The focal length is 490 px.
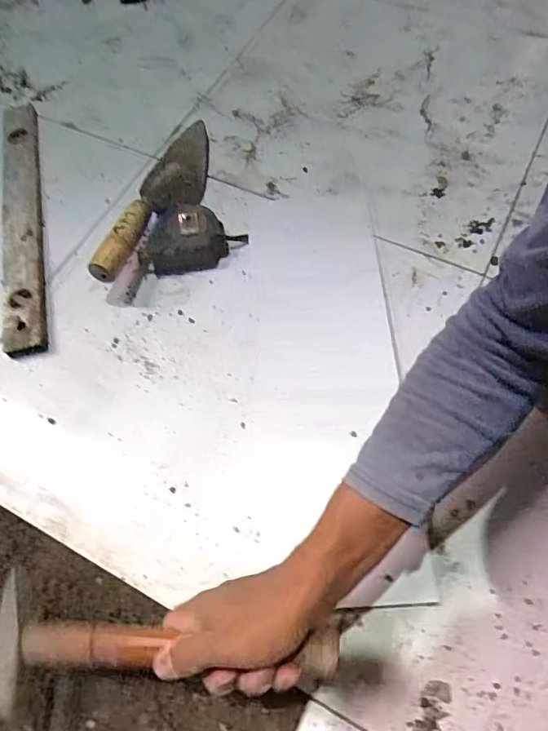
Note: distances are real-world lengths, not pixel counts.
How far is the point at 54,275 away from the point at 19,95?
42.7cm

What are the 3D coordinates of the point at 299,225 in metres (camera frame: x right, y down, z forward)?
(0.034, -0.187, 0.656)

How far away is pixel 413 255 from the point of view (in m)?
0.63

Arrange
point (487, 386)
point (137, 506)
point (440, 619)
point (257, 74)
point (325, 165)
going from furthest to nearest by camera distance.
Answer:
1. point (257, 74)
2. point (325, 165)
3. point (137, 506)
4. point (440, 619)
5. point (487, 386)

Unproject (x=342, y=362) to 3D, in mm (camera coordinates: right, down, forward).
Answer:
(80, -3, 566)

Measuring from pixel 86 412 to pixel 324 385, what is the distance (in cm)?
27.6

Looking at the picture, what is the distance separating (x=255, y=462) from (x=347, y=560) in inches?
7.60

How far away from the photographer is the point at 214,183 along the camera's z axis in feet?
2.32

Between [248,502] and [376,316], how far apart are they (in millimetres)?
264

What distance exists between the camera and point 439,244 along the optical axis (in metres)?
0.64

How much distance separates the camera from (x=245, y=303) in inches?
23.92

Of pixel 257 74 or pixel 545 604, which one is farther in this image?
pixel 257 74

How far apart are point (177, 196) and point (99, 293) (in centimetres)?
18.6

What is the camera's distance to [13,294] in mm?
627

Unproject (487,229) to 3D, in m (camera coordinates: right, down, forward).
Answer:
(0.282, -0.179, 0.647)

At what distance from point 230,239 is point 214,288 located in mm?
75

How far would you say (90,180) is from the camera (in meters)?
0.74

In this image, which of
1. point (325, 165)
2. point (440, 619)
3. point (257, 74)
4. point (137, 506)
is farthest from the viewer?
point (257, 74)

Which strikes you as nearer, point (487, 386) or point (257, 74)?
point (487, 386)

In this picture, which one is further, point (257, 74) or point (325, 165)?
point (257, 74)

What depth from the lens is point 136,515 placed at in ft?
1.66

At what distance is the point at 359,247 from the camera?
0.64 meters

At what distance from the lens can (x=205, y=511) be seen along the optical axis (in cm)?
50.8
